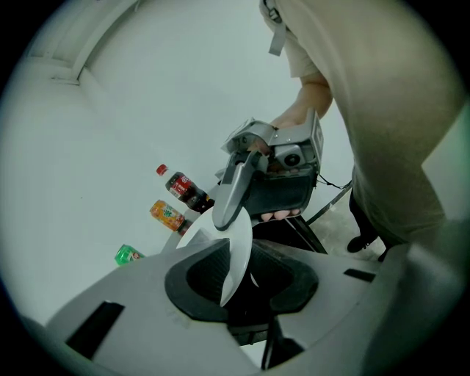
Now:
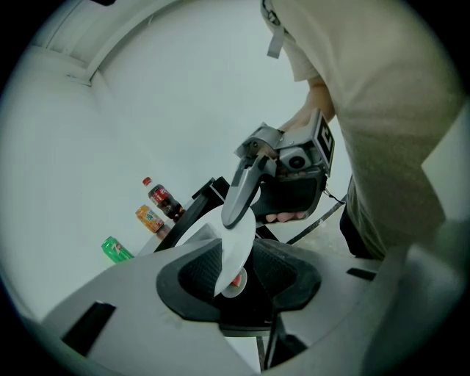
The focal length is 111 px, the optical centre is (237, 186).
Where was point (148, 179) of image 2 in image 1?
[163, 167]
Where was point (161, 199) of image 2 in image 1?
[184, 189]
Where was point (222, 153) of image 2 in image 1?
hidden
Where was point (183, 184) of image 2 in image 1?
[195, 173]
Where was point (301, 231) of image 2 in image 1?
[316, 213]
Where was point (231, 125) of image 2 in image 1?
[243, 105]
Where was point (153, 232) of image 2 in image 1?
[174, 230]
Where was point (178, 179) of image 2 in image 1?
[188, 168]
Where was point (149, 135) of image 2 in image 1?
[150, 123]
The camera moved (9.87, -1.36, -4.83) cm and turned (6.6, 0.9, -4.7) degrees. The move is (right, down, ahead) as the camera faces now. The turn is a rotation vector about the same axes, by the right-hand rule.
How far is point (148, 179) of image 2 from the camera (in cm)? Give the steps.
Same point in image 1: (163, 167)
Lens distortion: too large to triangulate
Estimated depth: about 30.8 cm
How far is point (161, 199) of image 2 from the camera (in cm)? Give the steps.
Same point in image 1: (184, 189)
Lens distortion: too large to triangulate
Estimated depth: about 30.7 cm
